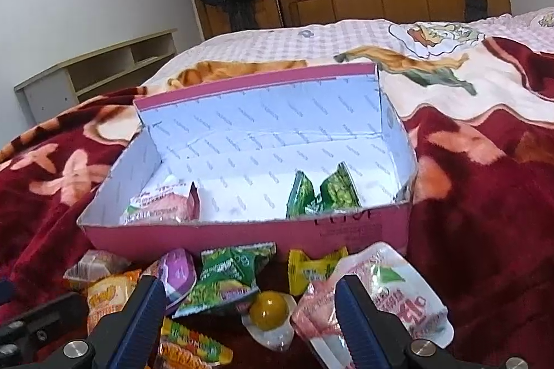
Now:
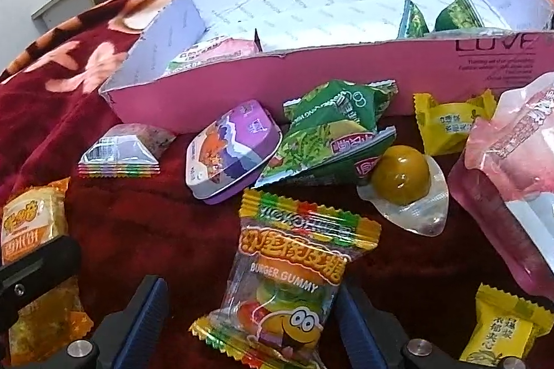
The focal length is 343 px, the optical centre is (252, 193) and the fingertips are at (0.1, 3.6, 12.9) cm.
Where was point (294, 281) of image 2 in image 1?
out of view
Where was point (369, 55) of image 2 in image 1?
[255, 228]
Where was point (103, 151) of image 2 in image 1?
[80, 272]
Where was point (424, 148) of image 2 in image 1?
[289, 291]
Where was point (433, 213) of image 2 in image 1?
[283, 337]
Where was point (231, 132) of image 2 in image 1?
[165, 274]
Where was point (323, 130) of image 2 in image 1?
[215, 285]
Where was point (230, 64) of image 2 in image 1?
[166, 226]
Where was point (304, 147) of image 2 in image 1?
[204, 294]
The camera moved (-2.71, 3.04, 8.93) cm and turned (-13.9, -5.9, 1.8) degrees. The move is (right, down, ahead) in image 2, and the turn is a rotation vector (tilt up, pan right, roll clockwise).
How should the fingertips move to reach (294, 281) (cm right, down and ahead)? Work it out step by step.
In image 1: out of view, so can't triangulate
Estimated depth ~ 10.0 cm
Right of the camera ~ 1.3 cm
Down from the camera ~ 2.7 cm
Offset = (right, down, depth) - fingertips = (1.3, 2.7, 10.0) - (0.1, 3.6, 12.9) = (1.2, -0.9, -2.9) cm
Between the fingers? maybe
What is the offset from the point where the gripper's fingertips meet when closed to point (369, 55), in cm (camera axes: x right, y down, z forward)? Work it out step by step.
In image 1: (255, 228)
Lens distortion: too large to triangulate
Estimated depth ~ 13.9 cm
Right of the camera ~ 5.3 cm
Down from the camera ~ -6.2 cm
Offset = (right, down, depth) - fingertips = (5.3, -6.2, 13.9) - (0.1, 3.6, 12.9) = (5.2, -9.8, 1.0) cm
Between the fingers? no
